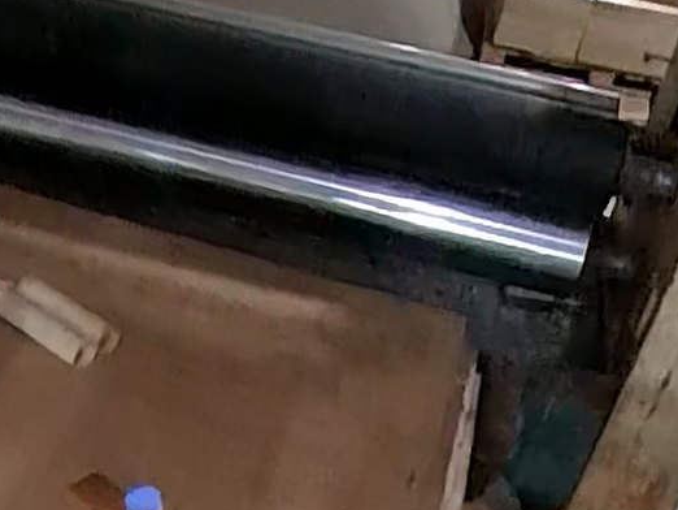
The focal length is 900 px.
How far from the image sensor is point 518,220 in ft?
5.462

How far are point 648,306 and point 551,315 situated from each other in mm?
192

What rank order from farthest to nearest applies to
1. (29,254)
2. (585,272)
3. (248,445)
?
(585,272) → (29,254) → (248,445)

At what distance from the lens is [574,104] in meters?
1.690

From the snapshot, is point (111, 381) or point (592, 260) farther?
point (592, 260)

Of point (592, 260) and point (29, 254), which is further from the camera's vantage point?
point (592, 260)

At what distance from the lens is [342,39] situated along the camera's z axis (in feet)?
5.819

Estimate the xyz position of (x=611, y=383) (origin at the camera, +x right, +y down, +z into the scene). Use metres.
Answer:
(0.493, 0.232, 1.670)

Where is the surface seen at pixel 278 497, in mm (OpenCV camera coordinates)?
(-83, 333, 1241)

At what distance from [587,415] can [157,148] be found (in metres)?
0.953

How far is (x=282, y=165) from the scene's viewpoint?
1738mm

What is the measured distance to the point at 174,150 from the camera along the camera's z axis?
175.6 cm

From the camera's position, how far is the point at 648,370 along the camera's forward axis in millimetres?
1638

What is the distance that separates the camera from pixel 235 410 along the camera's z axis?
1.341m

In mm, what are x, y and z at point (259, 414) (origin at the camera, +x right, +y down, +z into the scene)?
(-118, 235, 1331)

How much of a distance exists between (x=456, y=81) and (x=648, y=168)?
38.1cm

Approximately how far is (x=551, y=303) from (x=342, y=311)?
47.2 centimetres

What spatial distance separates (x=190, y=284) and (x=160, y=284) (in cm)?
5.9

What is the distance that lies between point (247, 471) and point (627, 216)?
878mm

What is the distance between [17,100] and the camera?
1.724 meters

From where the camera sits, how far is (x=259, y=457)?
1303mm

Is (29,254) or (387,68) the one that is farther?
(387,68)

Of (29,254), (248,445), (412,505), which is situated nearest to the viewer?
(412,505)
